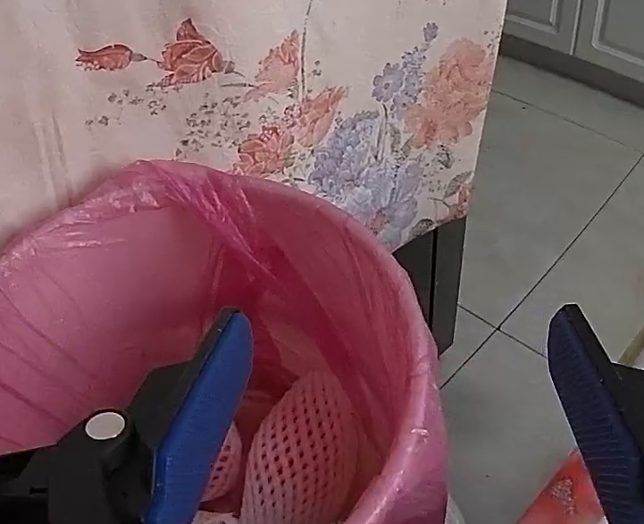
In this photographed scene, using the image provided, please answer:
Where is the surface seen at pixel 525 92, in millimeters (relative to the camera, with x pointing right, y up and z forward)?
(651, 538, 1626)

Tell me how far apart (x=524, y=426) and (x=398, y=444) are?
0.81 m

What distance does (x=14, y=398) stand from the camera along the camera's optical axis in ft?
0.90

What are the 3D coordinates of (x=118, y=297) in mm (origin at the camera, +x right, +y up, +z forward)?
(-130, -25, 335)

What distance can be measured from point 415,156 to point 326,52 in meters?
0.18

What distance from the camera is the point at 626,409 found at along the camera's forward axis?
0.259 feet

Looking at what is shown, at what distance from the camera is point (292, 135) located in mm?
400

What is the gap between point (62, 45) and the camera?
27.0 centimetres

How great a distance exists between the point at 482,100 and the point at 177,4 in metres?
0.38

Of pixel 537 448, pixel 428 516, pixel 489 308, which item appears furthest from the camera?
pixel 489 308

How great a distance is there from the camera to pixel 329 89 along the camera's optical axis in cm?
41.5

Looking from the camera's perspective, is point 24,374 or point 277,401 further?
point 277,401

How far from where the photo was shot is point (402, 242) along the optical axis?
1.973ft

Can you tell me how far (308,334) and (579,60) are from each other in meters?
1.64

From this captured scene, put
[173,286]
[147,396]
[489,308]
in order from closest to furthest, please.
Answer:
[147,396]
[173,286]
[489,308]

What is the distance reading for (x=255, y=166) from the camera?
392mm

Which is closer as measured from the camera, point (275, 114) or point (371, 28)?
point (275, 114)

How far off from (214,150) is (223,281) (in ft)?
0.29

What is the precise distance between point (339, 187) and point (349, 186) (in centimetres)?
1.4

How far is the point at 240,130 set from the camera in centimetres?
36.7

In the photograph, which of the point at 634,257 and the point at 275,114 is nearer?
the point at 275,114

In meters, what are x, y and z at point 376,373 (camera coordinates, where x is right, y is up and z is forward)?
(0.030, -0.064, 0.312)

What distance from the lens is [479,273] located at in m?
1.14
